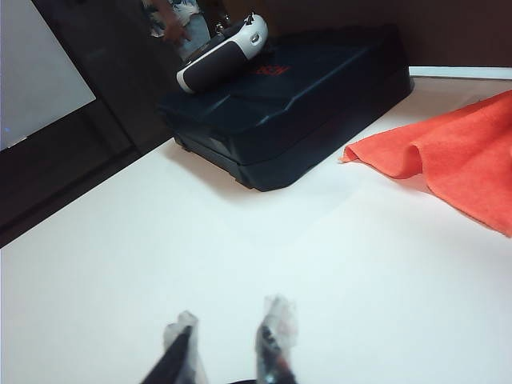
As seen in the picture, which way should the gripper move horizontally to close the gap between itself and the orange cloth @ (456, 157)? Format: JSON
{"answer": "right"}

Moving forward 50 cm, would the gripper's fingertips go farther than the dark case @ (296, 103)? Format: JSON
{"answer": true}

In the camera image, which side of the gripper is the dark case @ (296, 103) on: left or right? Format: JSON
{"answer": "right"}

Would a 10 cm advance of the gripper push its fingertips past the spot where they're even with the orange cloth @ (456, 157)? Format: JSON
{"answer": false}

